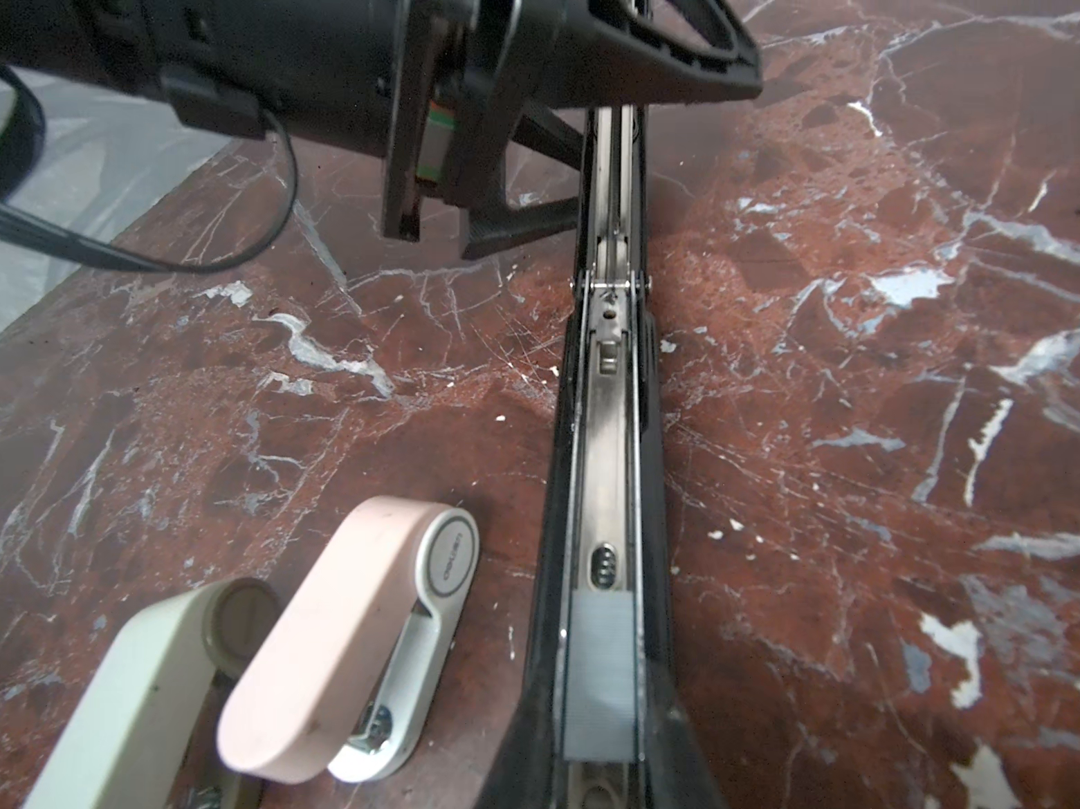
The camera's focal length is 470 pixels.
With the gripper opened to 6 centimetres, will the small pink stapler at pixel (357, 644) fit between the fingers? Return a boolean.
true
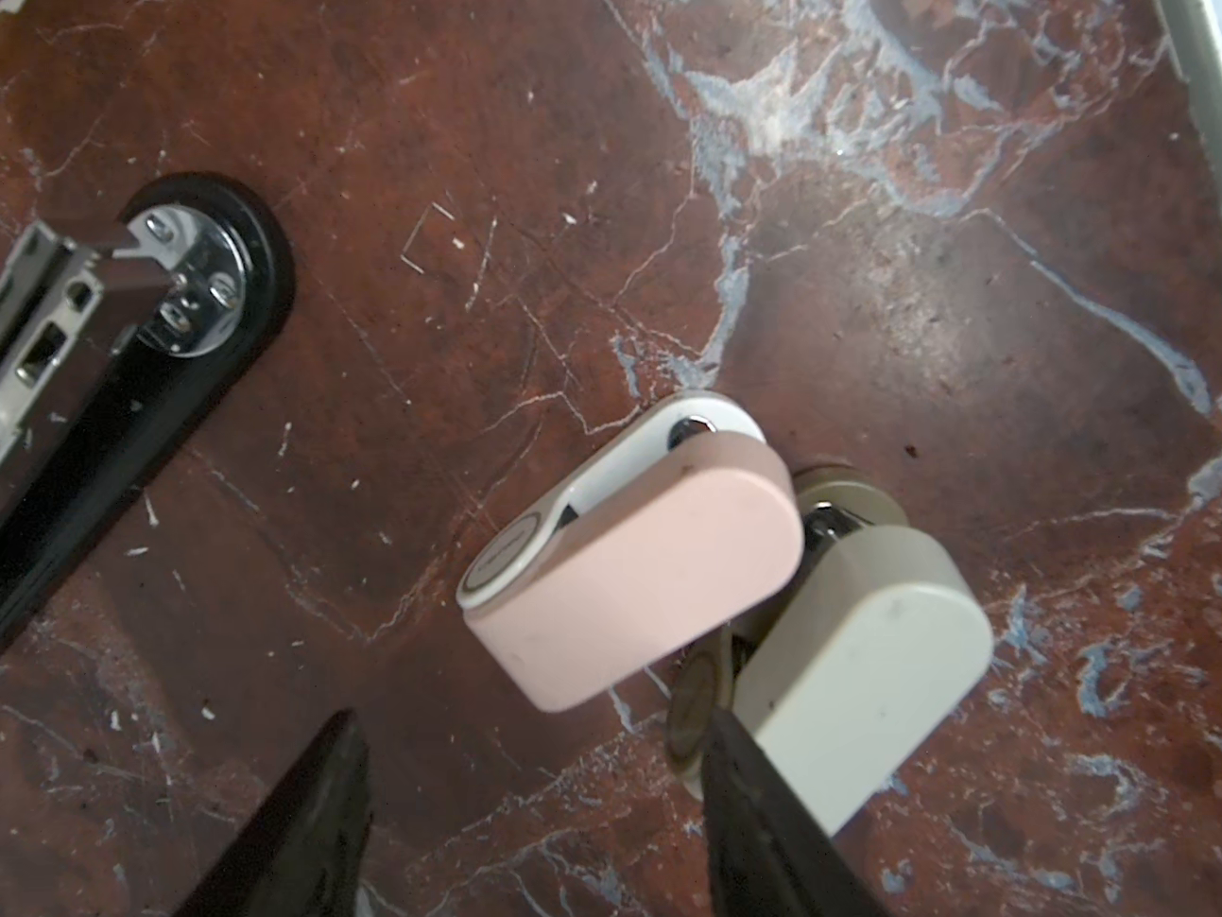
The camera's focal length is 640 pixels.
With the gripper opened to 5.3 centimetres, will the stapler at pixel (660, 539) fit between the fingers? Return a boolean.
true
